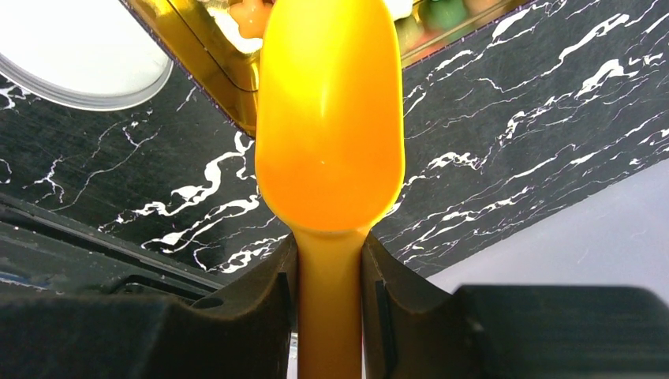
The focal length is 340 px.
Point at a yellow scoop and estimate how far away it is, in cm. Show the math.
Location: (330, 126)
Endpoints: (260, 189), (399, 189)
Size in the image = 399 - 260 = 139 px
Actual size ≈ 5.2 cm
Distance = focal length * actual size / size in the image = 340 * 5.2 / 139 = 12.7 cm
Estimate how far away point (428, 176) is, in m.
0.34
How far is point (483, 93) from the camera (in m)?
0.27
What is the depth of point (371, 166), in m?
0.13
